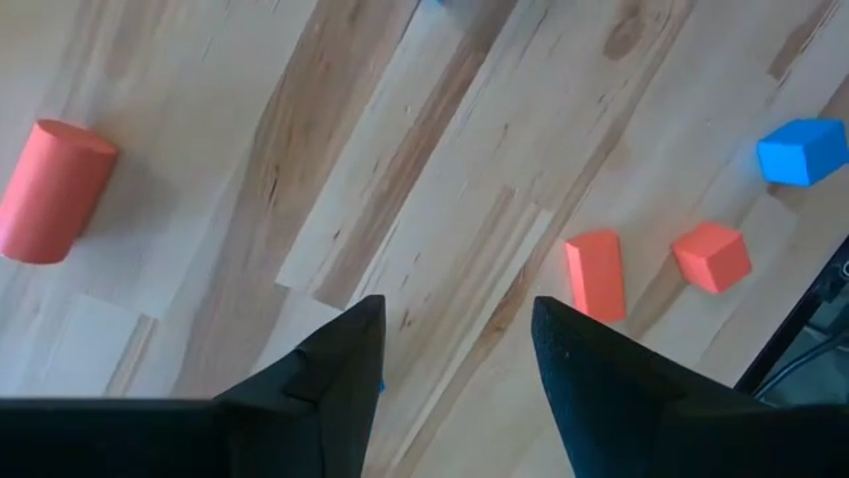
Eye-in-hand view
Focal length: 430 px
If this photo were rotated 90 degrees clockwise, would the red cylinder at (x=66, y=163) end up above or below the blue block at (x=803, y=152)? Above
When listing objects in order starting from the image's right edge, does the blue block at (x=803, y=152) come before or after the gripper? Before
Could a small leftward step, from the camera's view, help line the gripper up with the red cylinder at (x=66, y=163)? Yes
